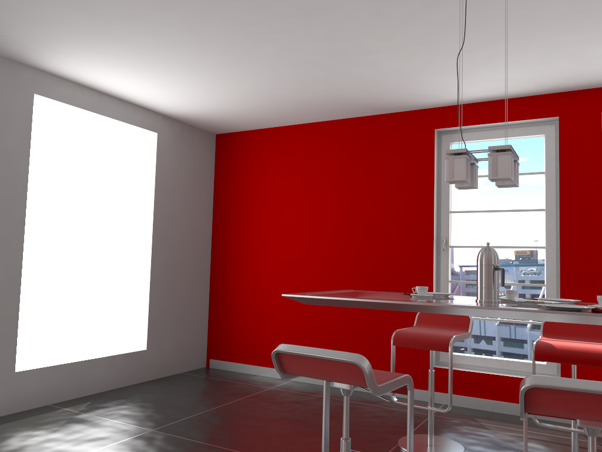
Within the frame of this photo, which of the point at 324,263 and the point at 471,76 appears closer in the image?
the point at 471,76

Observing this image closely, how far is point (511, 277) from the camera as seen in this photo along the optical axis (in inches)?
173

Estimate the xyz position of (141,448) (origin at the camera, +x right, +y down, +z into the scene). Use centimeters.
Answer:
(-97, 136, 319)

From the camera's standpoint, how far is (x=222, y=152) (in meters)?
5.86

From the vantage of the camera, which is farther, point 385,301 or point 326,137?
point 326,137

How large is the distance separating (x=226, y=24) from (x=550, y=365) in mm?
3548

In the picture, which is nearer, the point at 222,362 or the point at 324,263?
the point at 324,263

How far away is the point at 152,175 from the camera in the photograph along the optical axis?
16.8 ft

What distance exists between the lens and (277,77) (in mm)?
4064

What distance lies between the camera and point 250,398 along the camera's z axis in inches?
175

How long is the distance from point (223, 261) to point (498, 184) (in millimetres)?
3683

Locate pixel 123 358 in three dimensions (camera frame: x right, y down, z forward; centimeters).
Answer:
(-161, 120, 473)

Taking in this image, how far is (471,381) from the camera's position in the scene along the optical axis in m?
4.37

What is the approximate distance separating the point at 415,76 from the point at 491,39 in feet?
2.47

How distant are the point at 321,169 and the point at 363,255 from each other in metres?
0.97

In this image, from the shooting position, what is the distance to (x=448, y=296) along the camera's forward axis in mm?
2896

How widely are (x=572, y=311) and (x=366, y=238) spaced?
294 cm

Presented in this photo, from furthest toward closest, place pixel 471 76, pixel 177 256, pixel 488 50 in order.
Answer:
pixel 177 256
pixel 471 76
pixel 488 50

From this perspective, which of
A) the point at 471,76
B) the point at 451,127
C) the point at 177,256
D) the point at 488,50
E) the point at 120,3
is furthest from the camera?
the point at 177,256

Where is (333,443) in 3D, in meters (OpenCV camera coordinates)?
(0.21, 1.41, 3.39)

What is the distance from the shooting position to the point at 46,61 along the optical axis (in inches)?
153

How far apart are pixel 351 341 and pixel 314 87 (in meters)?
2.34

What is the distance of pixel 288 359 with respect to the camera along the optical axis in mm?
1949
